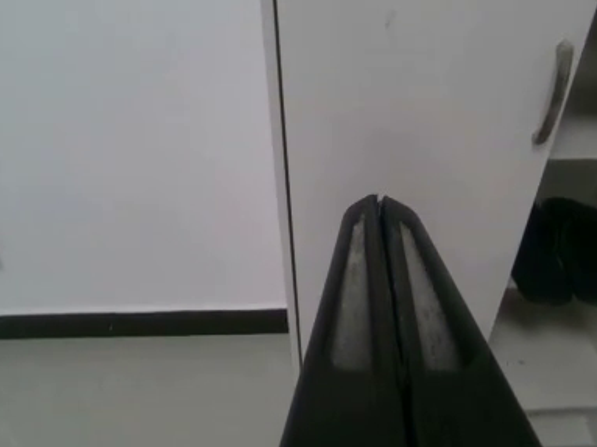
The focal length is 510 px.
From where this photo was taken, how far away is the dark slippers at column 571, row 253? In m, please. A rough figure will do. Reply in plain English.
The dark slippers at column 571, row 253 has a depth from the camera of 0.78 m.
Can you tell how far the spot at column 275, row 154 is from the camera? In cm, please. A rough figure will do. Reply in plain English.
The camera sees the spot at column 275, row 154 at a depth of 51 cm.
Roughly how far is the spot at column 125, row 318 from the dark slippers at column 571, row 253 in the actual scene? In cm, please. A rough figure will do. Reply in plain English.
Taking depth into account, the spot at column 125, row 318 and the dark slippers at column 571, row 253 are 90 cm apart.
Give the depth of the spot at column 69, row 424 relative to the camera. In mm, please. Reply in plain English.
The spot at column 69, row 424 sits 1045 mm from the camera.
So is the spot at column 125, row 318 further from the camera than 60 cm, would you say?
Yes
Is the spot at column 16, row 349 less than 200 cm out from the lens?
Yes
